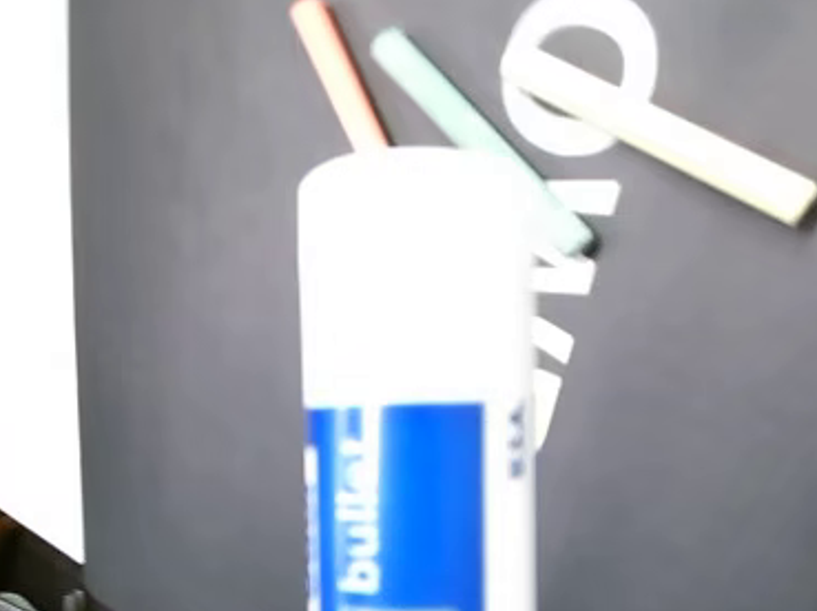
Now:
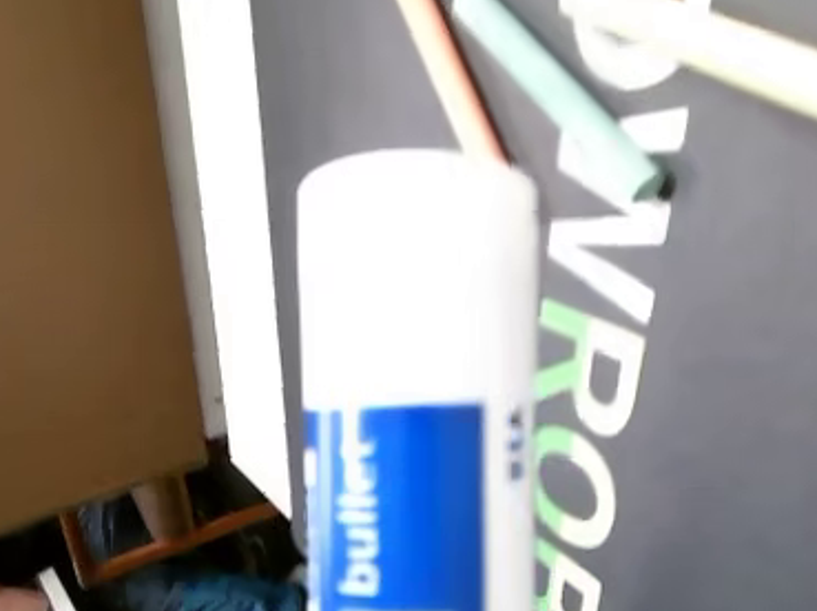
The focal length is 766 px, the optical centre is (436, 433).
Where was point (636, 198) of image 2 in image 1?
[569, 253]
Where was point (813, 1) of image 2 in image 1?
[744, 108]
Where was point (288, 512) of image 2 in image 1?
[85, 559]
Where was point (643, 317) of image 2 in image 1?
[562, 358]
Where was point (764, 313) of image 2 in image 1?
[683, 361]
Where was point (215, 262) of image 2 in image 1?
out of view
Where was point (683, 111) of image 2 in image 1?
[614, 183]
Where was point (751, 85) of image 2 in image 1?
[695, 172]
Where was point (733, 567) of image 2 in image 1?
[641, 577]
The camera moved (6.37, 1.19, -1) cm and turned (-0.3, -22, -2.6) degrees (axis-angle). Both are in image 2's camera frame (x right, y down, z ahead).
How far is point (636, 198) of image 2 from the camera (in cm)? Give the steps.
In image 1: (569, 253)
Lens distortion: small
Without the rotation = (569, 253) rotated by (0.3, 22, 2.6) degrees = (923, 234)
Disparity in x = 923 - 636 = 287 px
Pixels from centre = 923 - 436 = 487 px
Depth = (focal length * move right - pixels from centre * move ahead) / disparity = (766 * 6.37 - 487 * (-1)) / 287 = (4879.42 - (-487)) / 287 = 5366.42 / 287 = 18.7 cm
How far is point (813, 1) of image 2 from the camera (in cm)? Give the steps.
In image 1: (744, 108)
Lens distortion: small
Without the rotation = (744, 108) rotated by (0.3, 22, 2.6) degrees = (1197, 33)
Disparity in x = 1197 - 813 = 384 px
Pixels from centre = 1197 - 436 = 761 px
Depth = (focal length * move right - pixels from centre * move ahead) / disparity = (766 * 6.37 - 761 * (-1)) / 384 = (4879.42 - (-761)) / 384 = 5640.42 / 384 = 14.7 cm
